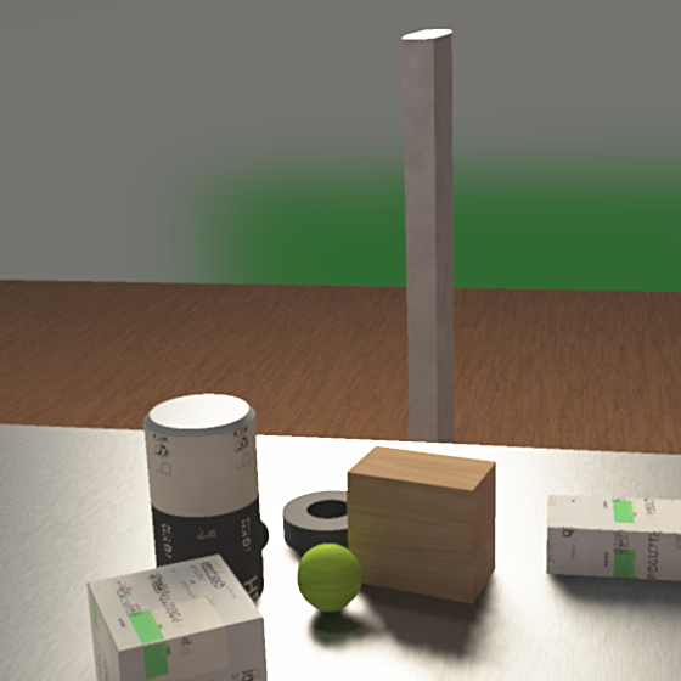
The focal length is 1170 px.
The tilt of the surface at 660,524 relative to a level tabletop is 0°.
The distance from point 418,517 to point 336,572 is 6.1cm.
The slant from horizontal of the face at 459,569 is 90°.
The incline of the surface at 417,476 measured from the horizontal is 1°.
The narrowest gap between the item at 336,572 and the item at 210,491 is 2.3cm.
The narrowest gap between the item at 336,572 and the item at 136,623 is 5.3cm.
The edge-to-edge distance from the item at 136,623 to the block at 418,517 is 10.4cm.
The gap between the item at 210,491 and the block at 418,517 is 5.4cm.
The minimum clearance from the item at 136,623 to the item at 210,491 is 3.0cm.
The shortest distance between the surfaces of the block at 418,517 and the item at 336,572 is 1.5cm.
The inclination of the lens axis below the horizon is 16°.
